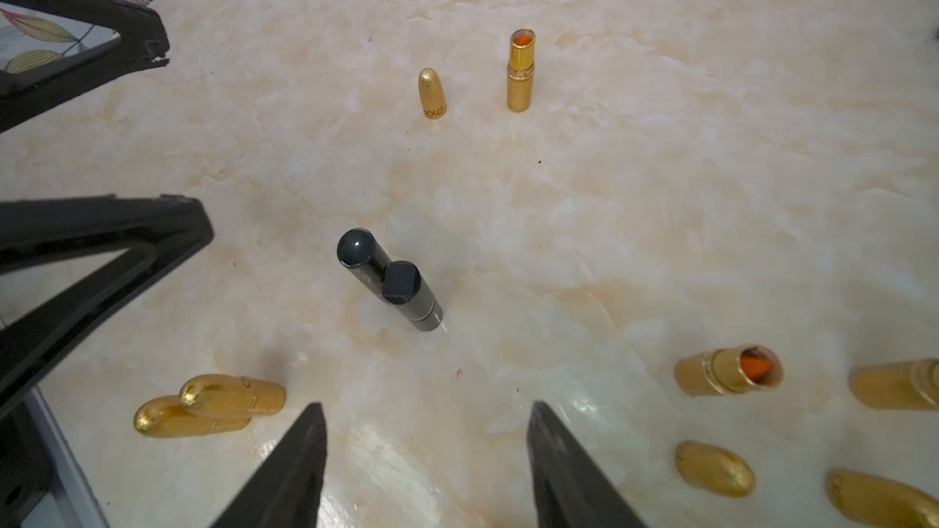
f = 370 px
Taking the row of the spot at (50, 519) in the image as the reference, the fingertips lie above it.
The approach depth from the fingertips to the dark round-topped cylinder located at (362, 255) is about 87 mm.
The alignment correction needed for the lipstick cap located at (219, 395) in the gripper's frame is 103 mm left and 66 mm down.
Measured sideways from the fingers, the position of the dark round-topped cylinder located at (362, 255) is 31 mm left.
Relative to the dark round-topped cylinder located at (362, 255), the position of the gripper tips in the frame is lower.
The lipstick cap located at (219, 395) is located 138 mm from the end effector's fingertips.
